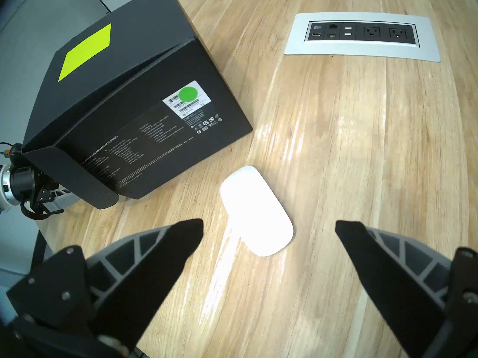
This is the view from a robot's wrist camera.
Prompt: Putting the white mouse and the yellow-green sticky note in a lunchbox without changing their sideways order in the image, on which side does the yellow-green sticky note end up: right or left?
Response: left

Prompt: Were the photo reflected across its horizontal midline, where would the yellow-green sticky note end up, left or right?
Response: left

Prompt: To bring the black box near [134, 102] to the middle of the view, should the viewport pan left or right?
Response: left

